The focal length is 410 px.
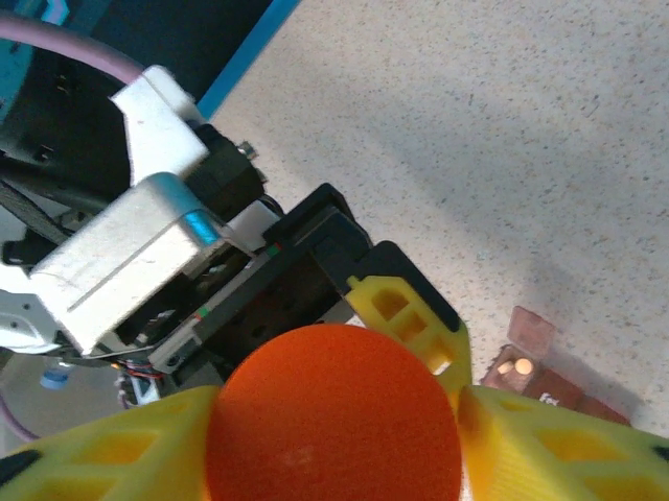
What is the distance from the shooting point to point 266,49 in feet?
1.958

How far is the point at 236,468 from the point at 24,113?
14.0cm

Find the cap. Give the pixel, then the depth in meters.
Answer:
(335, 419), 0.079 meters

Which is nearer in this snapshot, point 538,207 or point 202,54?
point 538,207

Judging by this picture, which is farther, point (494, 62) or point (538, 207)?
point (494, 62)

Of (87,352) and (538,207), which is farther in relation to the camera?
(538,207)

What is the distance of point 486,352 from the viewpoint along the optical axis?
31.5cm

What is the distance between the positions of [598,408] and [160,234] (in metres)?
0.275

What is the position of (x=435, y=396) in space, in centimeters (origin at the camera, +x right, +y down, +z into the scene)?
(1.9, 2.8, 8.0)

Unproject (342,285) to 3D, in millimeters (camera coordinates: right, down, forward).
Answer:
(2, 11, 141)

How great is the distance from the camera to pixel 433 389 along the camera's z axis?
3.17 inches

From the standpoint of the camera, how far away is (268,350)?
83 millimetres

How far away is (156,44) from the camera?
0.593 m

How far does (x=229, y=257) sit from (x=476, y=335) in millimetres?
234

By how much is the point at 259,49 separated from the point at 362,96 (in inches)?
9.44

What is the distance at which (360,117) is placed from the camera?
0.456m

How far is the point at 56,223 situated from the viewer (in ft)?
0.554

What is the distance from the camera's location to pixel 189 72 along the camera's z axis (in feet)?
2.109
